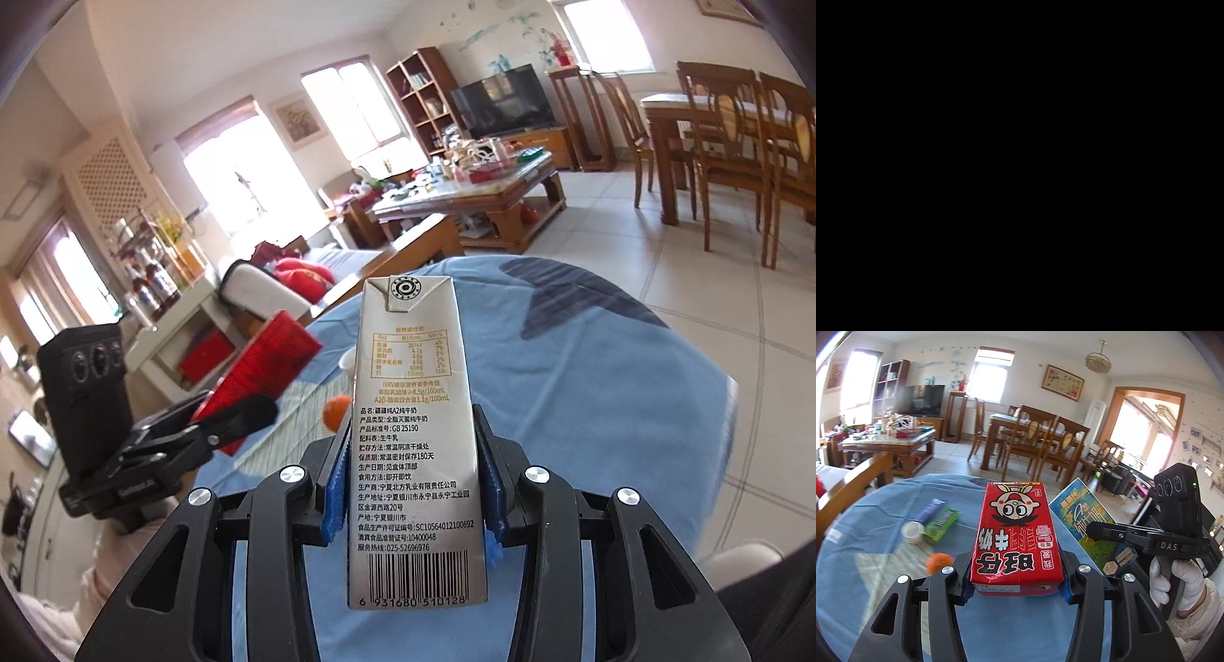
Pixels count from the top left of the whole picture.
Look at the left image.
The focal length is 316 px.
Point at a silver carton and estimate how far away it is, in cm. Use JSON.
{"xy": [414, 433], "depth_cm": 9.4}
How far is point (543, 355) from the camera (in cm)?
26.4
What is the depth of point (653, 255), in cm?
128.2
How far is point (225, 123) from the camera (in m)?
2.517
